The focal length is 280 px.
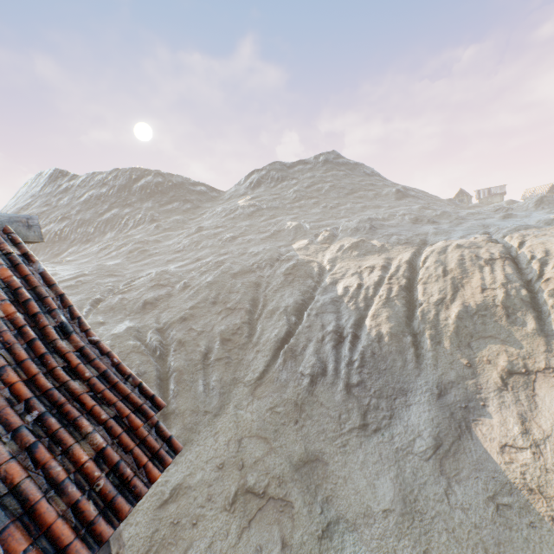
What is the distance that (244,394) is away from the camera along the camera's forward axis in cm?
2202

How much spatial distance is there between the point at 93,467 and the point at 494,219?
5997cm

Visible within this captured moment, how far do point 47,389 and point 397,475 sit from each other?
18.3 meters

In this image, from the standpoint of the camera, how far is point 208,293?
35656mm

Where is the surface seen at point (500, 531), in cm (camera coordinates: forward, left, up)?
(1224, -989, -1123)

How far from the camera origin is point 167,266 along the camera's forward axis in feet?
161

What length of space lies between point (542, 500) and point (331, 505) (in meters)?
9.75

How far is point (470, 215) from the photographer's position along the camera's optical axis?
52.7 meters

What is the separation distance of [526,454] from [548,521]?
318 centimetres

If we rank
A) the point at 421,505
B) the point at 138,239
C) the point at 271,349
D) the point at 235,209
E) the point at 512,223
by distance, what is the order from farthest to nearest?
the point at 235,209
the point at 138,239
the point at 512,223
the point at 271,349
the point at 421,505

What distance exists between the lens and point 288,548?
13.0m

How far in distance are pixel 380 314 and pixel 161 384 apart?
67.1 ft

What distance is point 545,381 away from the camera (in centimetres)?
1739

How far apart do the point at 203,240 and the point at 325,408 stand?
46.6 m

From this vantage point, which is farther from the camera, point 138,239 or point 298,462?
point 138,239

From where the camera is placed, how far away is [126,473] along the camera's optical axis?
2.69 m

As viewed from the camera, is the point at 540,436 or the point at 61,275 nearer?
the point at 540,436

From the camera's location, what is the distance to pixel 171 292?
3759 centimetres

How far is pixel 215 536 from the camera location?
13.8 m

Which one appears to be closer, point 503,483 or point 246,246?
point 503,483

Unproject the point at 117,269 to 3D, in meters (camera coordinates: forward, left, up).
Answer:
(49.31, 28.43, 1.31)

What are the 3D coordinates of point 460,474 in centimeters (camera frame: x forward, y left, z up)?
(1455, -962, -1039)

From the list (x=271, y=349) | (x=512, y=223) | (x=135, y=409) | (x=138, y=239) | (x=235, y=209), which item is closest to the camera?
(x=135, y=409)
